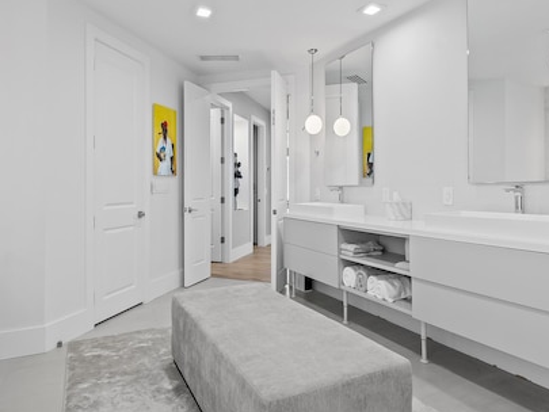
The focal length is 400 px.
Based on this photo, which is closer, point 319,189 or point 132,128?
point 132,128

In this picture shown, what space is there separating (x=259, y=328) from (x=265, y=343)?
0.54 ft

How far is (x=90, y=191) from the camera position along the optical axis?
3.15 m

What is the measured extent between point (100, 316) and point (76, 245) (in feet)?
2.23

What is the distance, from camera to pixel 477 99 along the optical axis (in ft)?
9.04

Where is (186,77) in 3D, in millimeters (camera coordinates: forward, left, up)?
(4668, 1065, 1533)

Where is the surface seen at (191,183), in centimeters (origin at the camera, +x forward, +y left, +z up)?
(460, 98, 26)

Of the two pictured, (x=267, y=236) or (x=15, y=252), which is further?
(x=267, y=236)

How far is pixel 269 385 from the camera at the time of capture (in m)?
1.36

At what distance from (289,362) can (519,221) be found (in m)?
1.37

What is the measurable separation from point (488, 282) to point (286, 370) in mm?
1273

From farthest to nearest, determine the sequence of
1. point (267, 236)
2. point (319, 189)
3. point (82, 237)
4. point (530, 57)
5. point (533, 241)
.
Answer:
point (267, 236), point (319, 189), point (82, 237), point (530, 57), point (533, 241)

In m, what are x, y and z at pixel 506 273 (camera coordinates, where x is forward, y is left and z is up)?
(2.05, -1.14, -0.33)

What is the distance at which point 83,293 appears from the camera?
123 inches

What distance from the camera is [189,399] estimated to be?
2.11 metres

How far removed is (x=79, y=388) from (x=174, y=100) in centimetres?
313

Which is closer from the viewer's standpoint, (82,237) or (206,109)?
(82,237)

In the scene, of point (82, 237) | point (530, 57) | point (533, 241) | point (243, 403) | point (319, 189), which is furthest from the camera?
point (319, 189)

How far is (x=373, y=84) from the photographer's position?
12.0 ft

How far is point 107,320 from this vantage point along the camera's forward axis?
3386 mm

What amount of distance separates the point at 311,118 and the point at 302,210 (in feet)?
3.17

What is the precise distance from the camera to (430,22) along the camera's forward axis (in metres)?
3.06

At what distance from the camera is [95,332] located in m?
3.10
